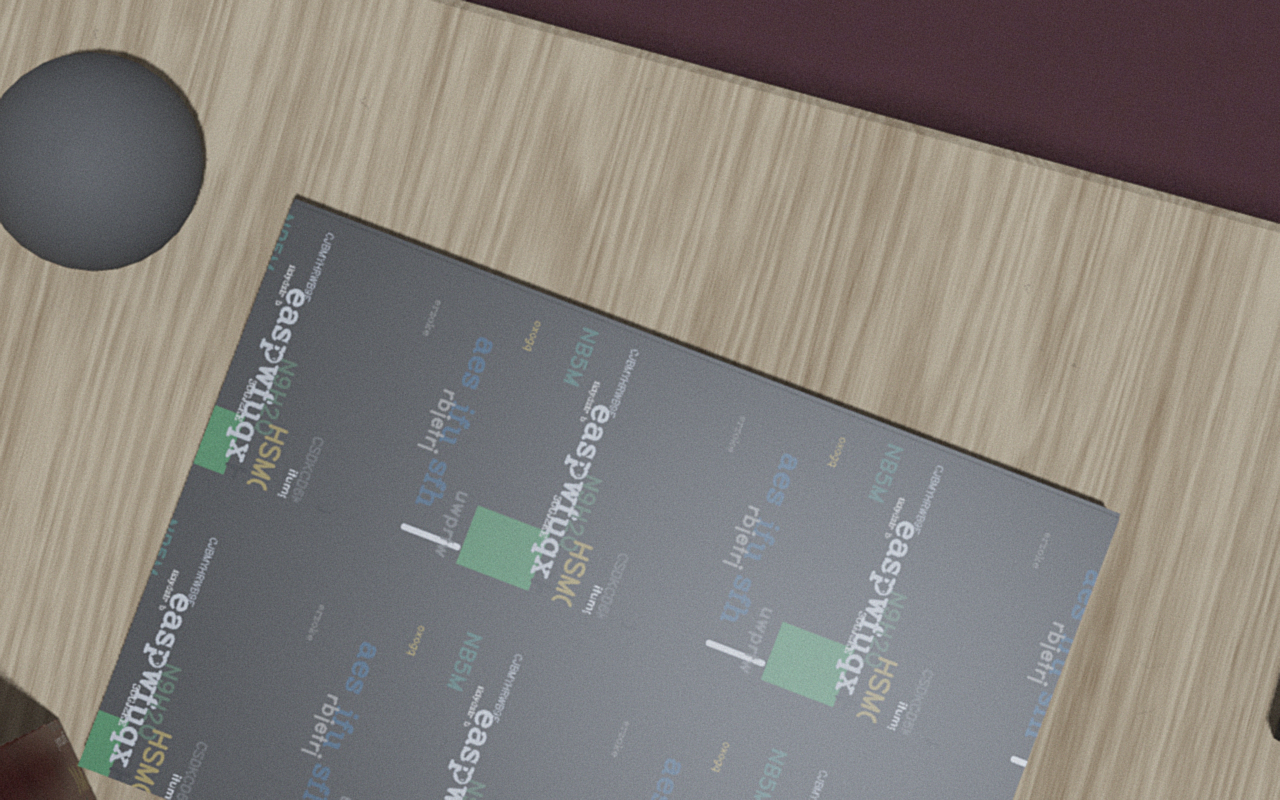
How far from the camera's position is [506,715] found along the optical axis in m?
0.516

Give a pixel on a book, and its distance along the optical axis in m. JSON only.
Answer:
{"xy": [572, 567], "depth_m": 0.516}

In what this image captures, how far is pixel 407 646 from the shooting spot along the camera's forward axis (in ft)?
1.694

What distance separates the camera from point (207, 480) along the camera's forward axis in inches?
20.33

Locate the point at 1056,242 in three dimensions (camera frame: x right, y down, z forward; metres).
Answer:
(0.085, -0.032, 0.533)

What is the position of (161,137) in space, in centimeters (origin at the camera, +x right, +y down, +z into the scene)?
(-9.1, -5.0, 49.7)

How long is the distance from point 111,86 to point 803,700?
180 mm

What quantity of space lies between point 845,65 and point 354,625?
97.5cm

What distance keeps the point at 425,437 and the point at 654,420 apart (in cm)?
4.6

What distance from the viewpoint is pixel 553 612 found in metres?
0.516

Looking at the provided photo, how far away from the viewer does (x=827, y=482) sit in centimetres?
51.6

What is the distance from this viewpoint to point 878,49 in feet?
4.752

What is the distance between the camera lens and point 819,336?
1.747 feet

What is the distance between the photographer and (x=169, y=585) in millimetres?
516

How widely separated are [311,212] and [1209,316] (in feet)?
0.602
